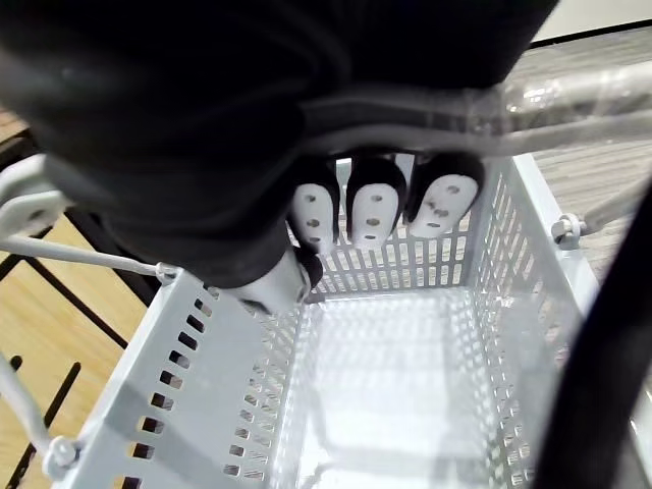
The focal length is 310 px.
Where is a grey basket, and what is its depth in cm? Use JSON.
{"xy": [413, 379], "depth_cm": 32.0}
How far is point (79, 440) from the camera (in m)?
0.14
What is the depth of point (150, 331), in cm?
19.4
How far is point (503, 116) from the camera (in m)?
0.06
